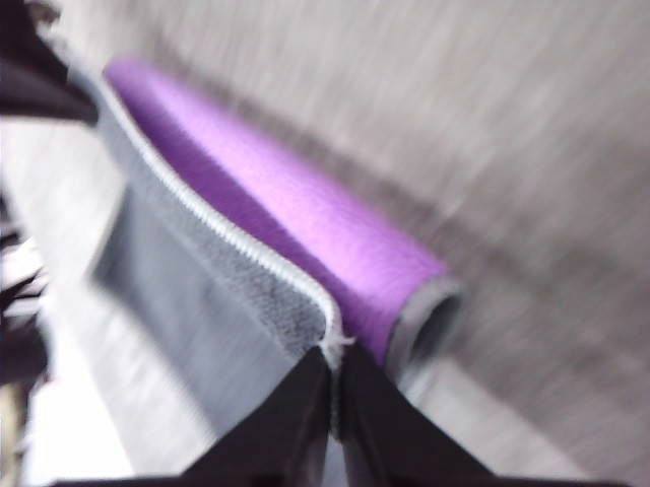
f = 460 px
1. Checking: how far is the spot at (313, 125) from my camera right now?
16.6 centimeters
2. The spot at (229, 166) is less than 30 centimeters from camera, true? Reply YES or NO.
YES
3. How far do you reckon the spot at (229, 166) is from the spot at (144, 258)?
12.6 centimeters
